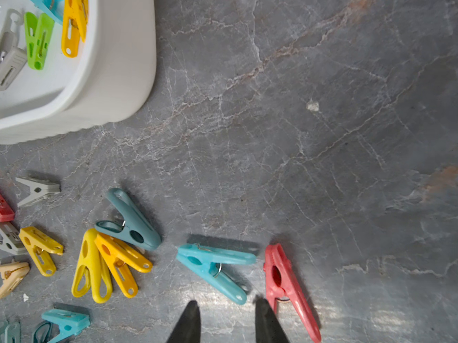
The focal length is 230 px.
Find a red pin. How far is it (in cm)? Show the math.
Position in the image: (290, 290)
Endpoints: (269, 304), (302, 290)
Apparent size = sqrt((302 - 269)**2 + (304 - 290)**2) = 36 px
Physical size ~ 2.2 cm
Depth = focal length * physical size / apparent size = 230 * 2.2 / 36 = 14.1 cm
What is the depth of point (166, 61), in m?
0.175
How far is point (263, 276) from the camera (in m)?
0.151
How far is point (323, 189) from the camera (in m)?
0.135
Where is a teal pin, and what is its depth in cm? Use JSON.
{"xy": [212, 270], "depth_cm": 15.8}
